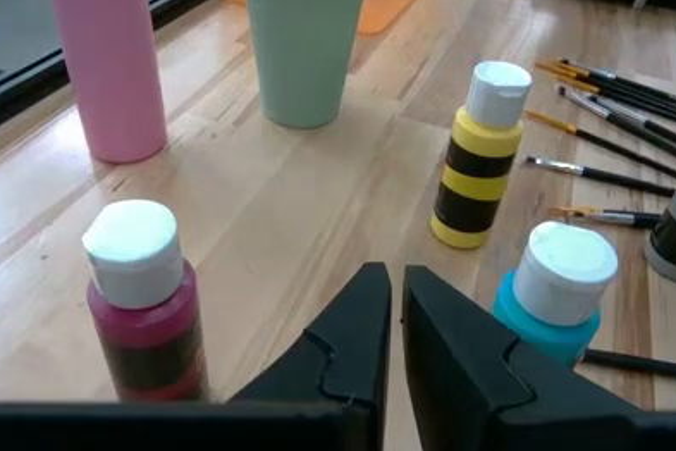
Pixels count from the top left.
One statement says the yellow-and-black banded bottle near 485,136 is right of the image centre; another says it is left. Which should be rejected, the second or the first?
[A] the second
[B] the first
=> A
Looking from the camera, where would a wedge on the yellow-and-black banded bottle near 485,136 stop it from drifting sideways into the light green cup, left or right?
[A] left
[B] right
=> A
